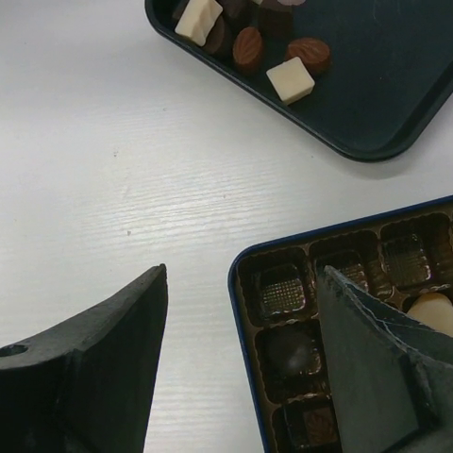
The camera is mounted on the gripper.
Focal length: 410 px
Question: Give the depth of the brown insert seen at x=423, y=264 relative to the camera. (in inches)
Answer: Approximately 10.6 in.

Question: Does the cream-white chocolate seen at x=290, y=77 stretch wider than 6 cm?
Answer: No.

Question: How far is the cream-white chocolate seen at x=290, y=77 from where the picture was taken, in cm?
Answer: Approximately 29.8 cm.

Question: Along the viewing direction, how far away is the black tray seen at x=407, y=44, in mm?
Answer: Approximately 312 mm.

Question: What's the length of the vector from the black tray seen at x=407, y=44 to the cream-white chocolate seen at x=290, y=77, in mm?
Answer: Approximately 98 mm.

